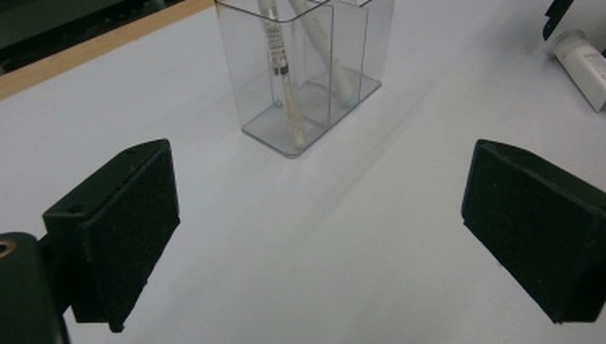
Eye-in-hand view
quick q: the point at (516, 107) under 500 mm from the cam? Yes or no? yes
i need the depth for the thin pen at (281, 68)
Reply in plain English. The distance between the lens and the thin pen at (281, 68) is 20.7 cm.
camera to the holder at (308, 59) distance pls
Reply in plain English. In this image, the depth of the holder at (308, 59) is roughly 21.5 cm.
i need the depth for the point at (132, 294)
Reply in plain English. In camera coordinates, the point at (132, 294) has a depth of 7.7 cm.
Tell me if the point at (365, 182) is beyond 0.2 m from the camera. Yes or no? yes
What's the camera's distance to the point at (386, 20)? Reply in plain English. The point at (386, 20) lies at roughly 26.9 cm from the camera.
